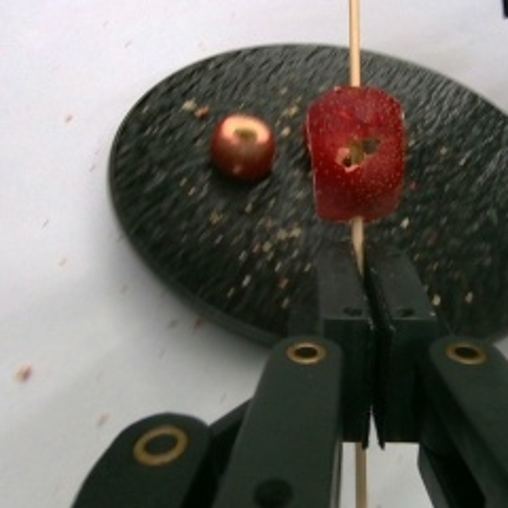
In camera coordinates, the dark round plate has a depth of 18 centimeters.
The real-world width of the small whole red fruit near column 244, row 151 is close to 3 centimeters.
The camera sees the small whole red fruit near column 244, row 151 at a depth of 20 centimeters.
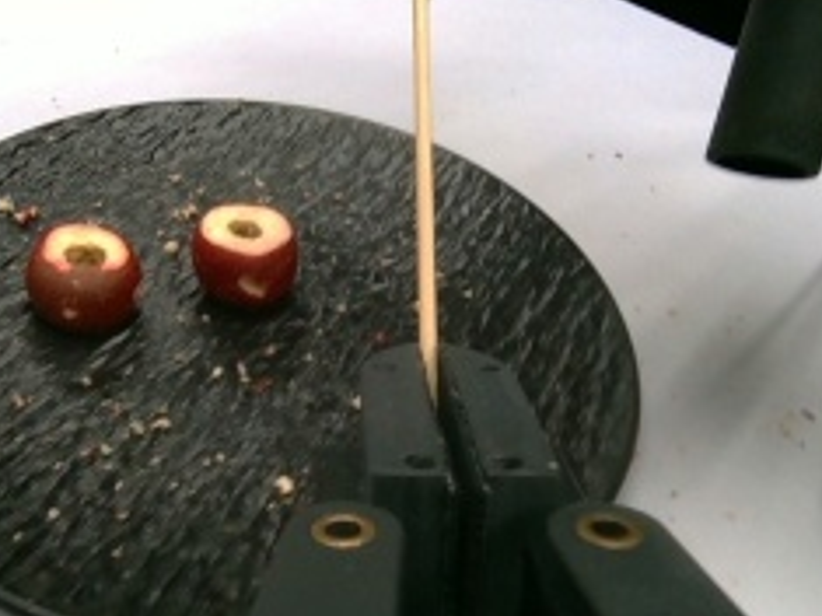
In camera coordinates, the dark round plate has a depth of 17 centimeters.
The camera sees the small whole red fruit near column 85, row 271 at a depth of 20 centimeters.
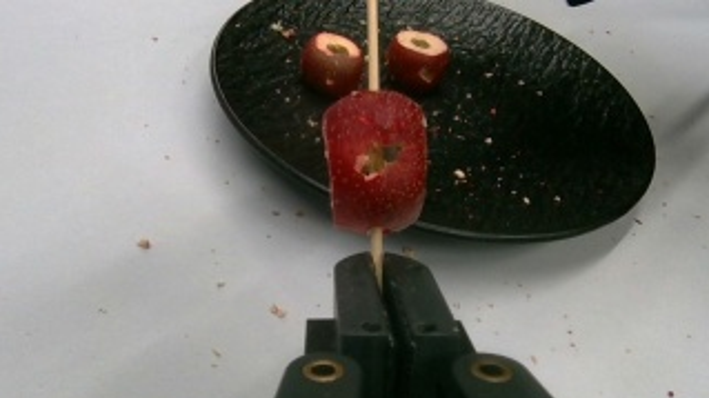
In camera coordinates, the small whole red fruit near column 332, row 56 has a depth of 22 centimeters.
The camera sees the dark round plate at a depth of 23 centimeters.
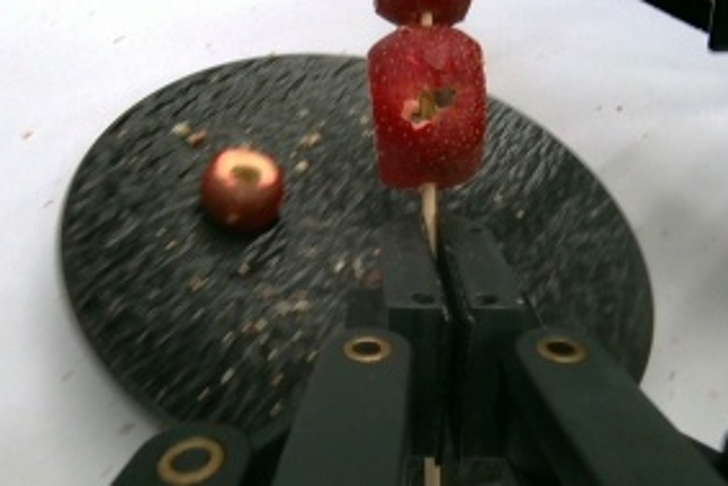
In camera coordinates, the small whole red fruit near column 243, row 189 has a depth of 19 centimeters.
